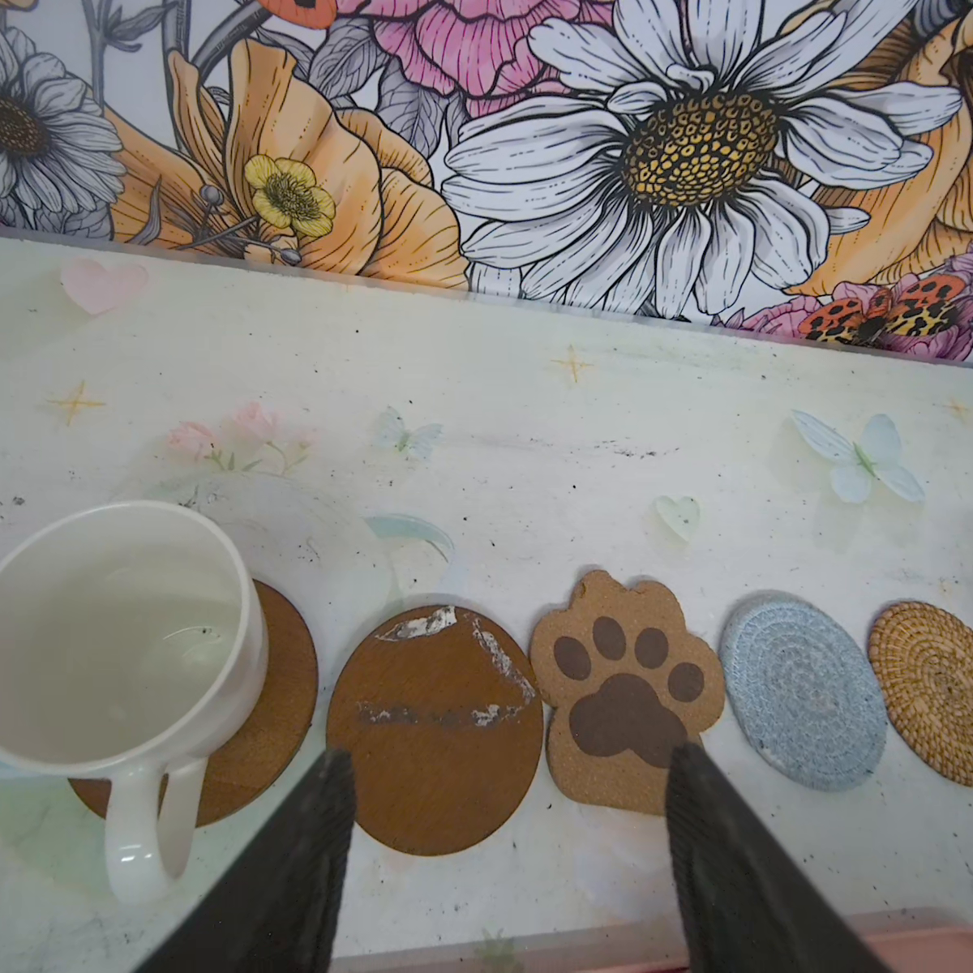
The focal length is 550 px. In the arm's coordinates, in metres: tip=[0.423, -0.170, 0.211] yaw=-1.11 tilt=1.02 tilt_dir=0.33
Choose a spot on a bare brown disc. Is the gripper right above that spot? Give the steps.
Bare brown disc: pixel (255, 755)
Going straight down, the gripper lands at: (431, 805)
Error right in the picture ≈ -0.082 m
Error up in the picture ≈ 0.019 m
Picture right, in the arm's axes = (cos(yaw), sin(yaw)) = (cos(-1.11), sin(-1.11)) = (0.445, -0.896)
Picture up, in the arm's axes = (-sin(yaw), cos(yaw)) = (0.896, 0.445)
Move = error right · picture right + error up · picture up = -0.082 · (0.445, -0.896) + 0.019 · (0.896, 0.445) = (-0.019, 0.082) m
New position = tip + move = (0.423, -0.170) + (-0.019, 0.082) = (0.404, -0.088) m
Distance to move = √((-0.019)² + 0.082²) = 0.084 m
Lined up (within 0.02 m)? 0.084 ≥ 0.02, so no
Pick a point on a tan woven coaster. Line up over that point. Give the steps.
Tan woven coaster: pixel (952, 704)
Going straight down, the gripper lands at: (431, 805)
Error right in the picture ≈ 0.330 m
Error up in the picture ≈ 0.054 m
Picture right, in the arm's axes = (cos(yaw), sin(yaw)) = (cos(-1.11), sin(-1.11)) = (0.445, -0.896)
Picture up, in the arm's axes = (-sin(yaw), cos(yaw)) = (0.896, 0.445)
Move = error right · picture right + error up · picture up = 0.330 · (0.445, -0.896) + 0.054 · (0.896, 0.445) = (0.195, -0.272) m
New position = tip + move = (0.423, -0.170) + (0.195, -0.272) = (0.618, -0.442) m
Distance to move = √(0.195² + (-0.272)²) = 0.335 m
Lined up already (within 0.02 m)? 0.335 ≥ 0.02, so no
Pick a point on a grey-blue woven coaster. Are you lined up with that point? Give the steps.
Grey-blue woven coaster: pixel (806, 697)
Going straight down, the gripper lands at: (431, 805)
Error right in the picture ≈ 0.221 m
Error up in the picture ≈ 0.053 m
Picture right, in the arm's axes = (cos(yaw), sin(yaw)) = (cos(-1.11), sin(-1.11)) = (0.445, -0.896)
Picture up, in the arm's axes = (-sin(yaw), cos(yaw)) = (0.896, 0.445)
Move = error right · picture right + error up · picture up = 0.221 · (0.445, -0.896) + 0.053 · (0.896, 0.445) = (0.146, -0.174) m
New position = tip + move = (0.423, -0.170) + (0.146, -0.174) = (0.569, -0.344) m
Distance to move = √(0.146² + (-0.174)²) = 0.227 m
Lined up (within 0.02 m)? 0.227 ≥ 0.02, so no
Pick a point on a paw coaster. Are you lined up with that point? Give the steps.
Paw coaster: pixel (627, 674)
Going straight down, the gripper lands at: (431, 805)
Error right in the picture ≈ 0.107 m
Error up in the picture ≈ 0.062 m
Picture right, in the arm's axes = (cos(yaw), sin(yaw)) = (cos(-1.11), sin(-1.11)) = (0.445, -0.896)
Picture up, in the arm's axes = (-sin(yaw), cos(yaw)) = (0.896, 0.445)
Move = error right · picture right + error up · picture up = 0.107 · (0.445, -0.896) + 0.062 · (0.896, 0.445) = (0.103, -0.068) m
New position = tip + move = (0.423, -0.170) + (0.103, -0.068) = (0.526, -0.238) m
Distance to move = √(0.103² + (-0.068)²) = 0.123 m
Lined up (within 0.02 m)? 0.123 ≥ 0.02, so no
